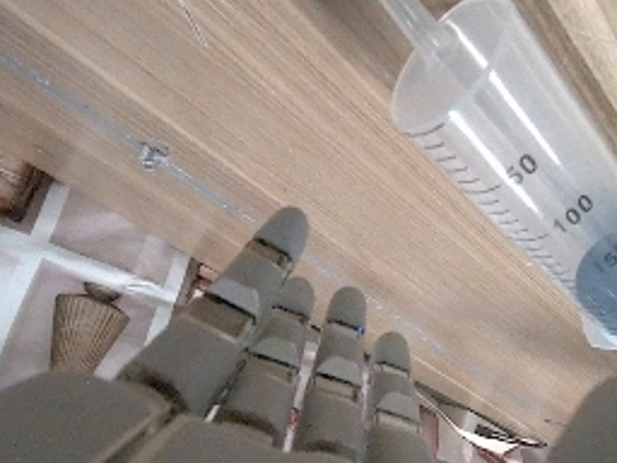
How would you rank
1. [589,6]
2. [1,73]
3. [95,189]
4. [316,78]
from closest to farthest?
[589,6] → [316,78] → [1,73] → [95,189]

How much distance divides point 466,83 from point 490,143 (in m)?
0.019

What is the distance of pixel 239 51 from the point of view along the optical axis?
0.276 m

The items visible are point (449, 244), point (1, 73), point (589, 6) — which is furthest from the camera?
point (1, 73)

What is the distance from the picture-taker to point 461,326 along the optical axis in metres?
0.499

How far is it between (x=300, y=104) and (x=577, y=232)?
15.7 cm

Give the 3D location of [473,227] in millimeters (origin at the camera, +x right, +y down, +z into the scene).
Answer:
(101, -2, 314)

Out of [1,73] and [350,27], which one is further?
[1,73]

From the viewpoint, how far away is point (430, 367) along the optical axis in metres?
0.746

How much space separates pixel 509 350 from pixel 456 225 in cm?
24.0

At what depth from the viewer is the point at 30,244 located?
2.138 feet

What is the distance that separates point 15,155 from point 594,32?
0.627m

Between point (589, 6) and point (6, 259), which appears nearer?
point (589, 6)

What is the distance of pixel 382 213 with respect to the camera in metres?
0.357

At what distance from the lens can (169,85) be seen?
339 mm

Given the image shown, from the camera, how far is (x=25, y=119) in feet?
1.712

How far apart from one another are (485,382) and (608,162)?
560 millimetres

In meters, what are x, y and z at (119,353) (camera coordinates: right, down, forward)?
(-0.222, 0.141, 0.686)

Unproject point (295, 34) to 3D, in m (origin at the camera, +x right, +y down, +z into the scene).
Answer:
(-0.002, -0.074, 0.244)

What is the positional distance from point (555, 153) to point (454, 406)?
0.835 m

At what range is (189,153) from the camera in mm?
420

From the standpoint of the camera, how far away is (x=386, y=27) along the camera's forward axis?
213 mm
